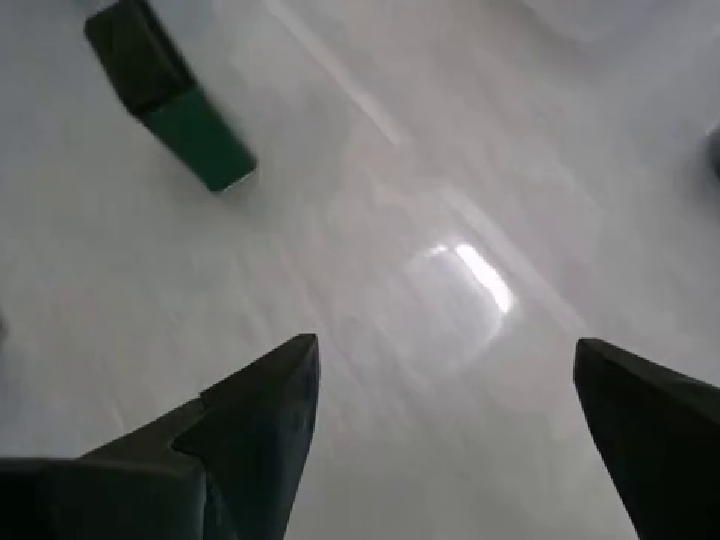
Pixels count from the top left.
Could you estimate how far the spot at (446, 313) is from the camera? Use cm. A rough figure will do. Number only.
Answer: 25
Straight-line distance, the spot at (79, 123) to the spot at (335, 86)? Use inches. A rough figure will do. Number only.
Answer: 6
